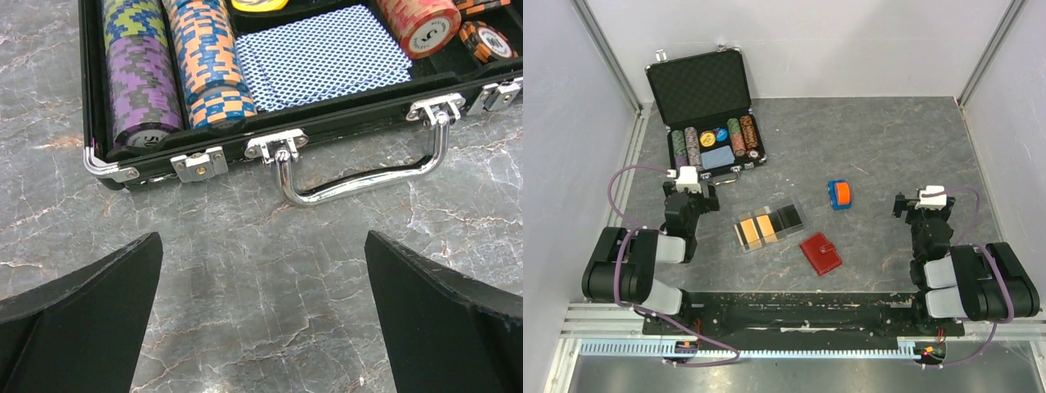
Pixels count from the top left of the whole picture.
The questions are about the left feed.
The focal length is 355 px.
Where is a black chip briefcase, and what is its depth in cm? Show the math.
Position in the image: (350, 110)
Opposite edges: (82, 103), (512, 103)
Span in pixels = 512 − 82 = 430 px
Real span ≈ 24.9 cm
Distance from the camera = focal length × real span / span in pixels = 355 × 24.9 / 430 = 20.6 cm
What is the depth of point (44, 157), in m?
0.23
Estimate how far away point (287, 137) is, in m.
0.19
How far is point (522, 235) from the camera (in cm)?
20.2
